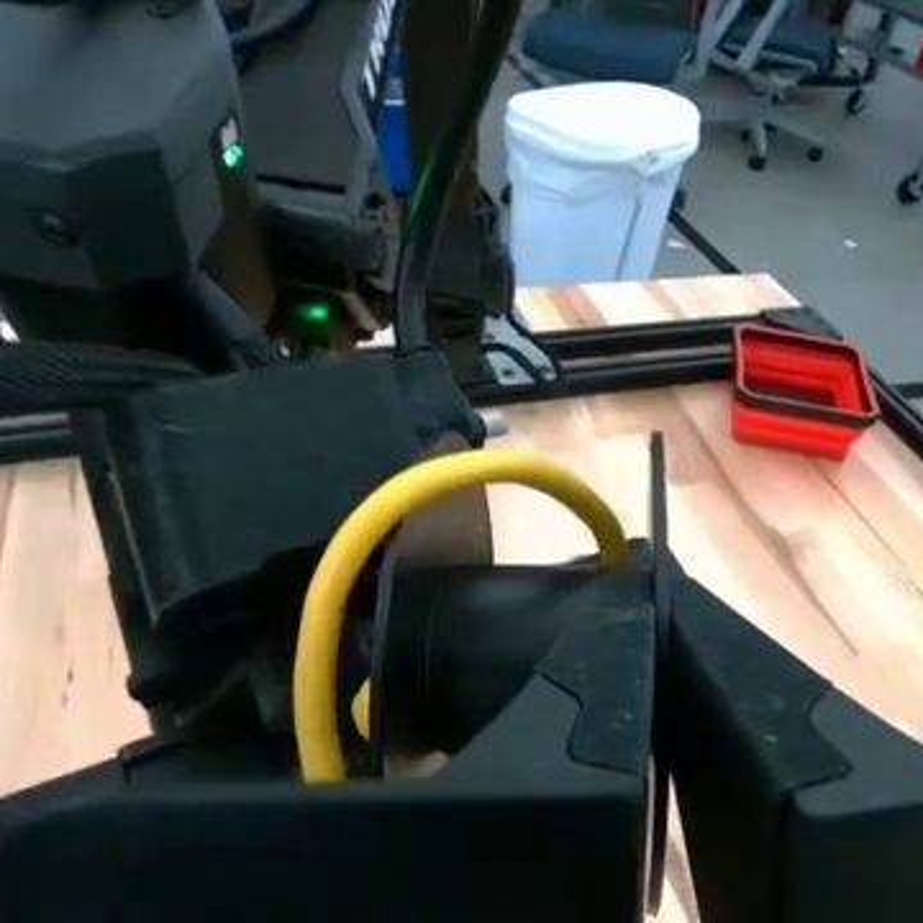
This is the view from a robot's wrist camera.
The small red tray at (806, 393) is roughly 11.6 centimetres across.
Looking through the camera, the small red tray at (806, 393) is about 71.6 centimetres away.
